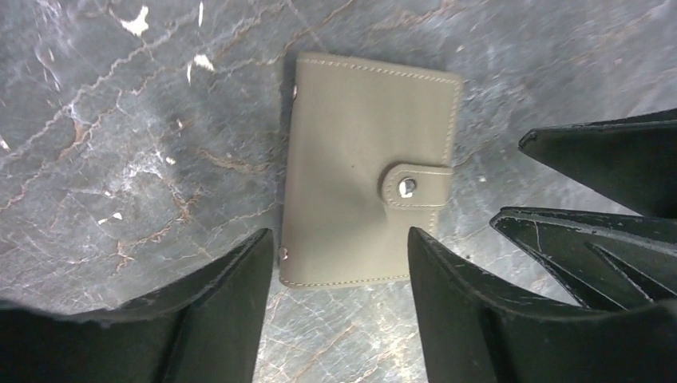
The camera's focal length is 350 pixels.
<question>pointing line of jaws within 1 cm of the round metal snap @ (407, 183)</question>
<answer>no</answer>
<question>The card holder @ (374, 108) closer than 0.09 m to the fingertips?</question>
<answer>yes</answer>
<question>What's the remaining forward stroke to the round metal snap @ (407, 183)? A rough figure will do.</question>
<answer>0.02 m</answer>
